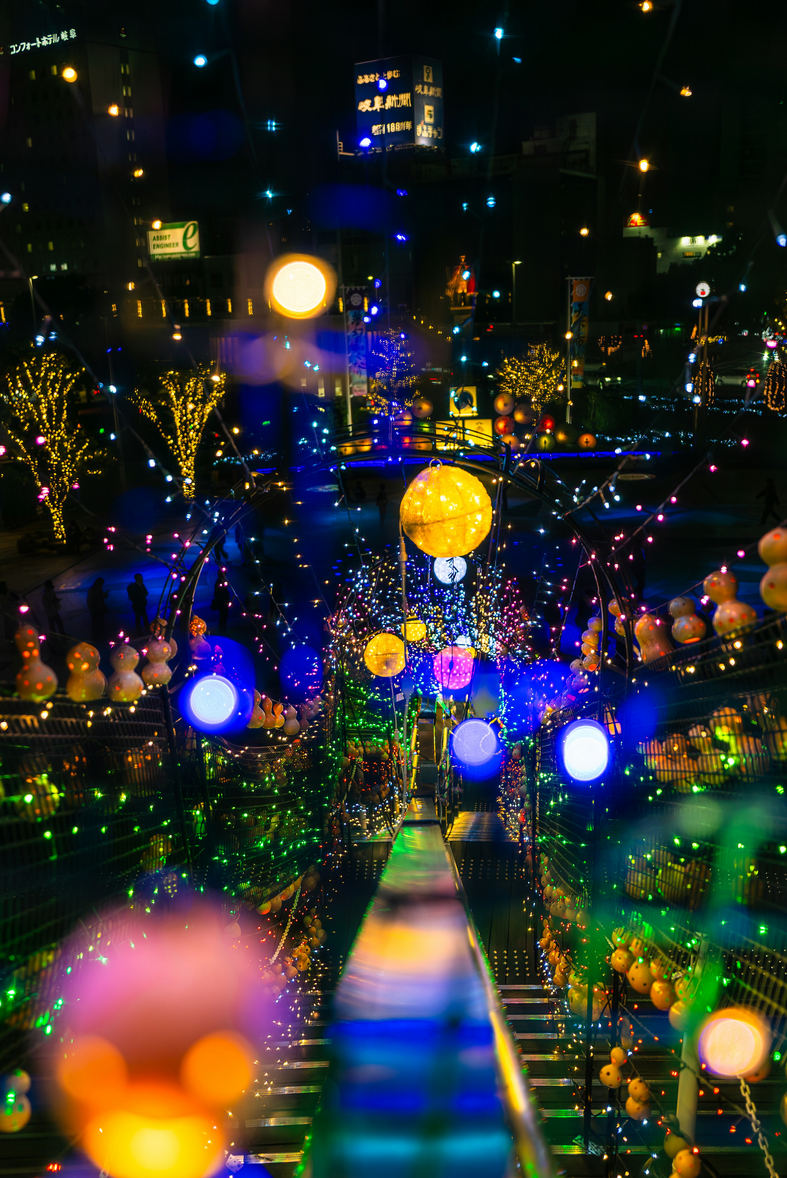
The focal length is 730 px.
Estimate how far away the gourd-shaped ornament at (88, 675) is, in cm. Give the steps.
Opposite edges: (84, 642), (84, 702)
Physical span ~ 23.6 cm
Apparent span = 702 - 642 = 60 px
Depth = focal length * physical span / apparent span = 730 * 23.6 / 60 = 287.1 cm
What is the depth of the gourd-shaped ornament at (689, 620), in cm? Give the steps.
Opposite edges: (687, 597), (687, 643)
Physical span ~ 18.6 cm
Apparent span = 643 - 597 = 46 px
Depth = focal length * physical span / apparent span = 730 * 18.6 / 46 = 295.2 cm
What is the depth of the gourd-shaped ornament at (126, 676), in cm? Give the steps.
Opposite edges: (124, 643), (124, 702)
Physical span ~ 24.7 cm
Apparent span = 702 - 643 = 59 px
Depth = focal length * physical span / apparent span = 730 * 24.7 / 59 = 305.6 cm
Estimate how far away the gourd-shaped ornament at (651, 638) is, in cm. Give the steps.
Opposite edges: (644, 614), (659, 657)
Physical span ~ 21.1 cm
Apparent span = sqrt((659 - 644)**2 + (657 - 614)**2) = 46 px
Depth = focal length * physical span / apparent span = 730 * 21.1 / 46 = 334.8 cm
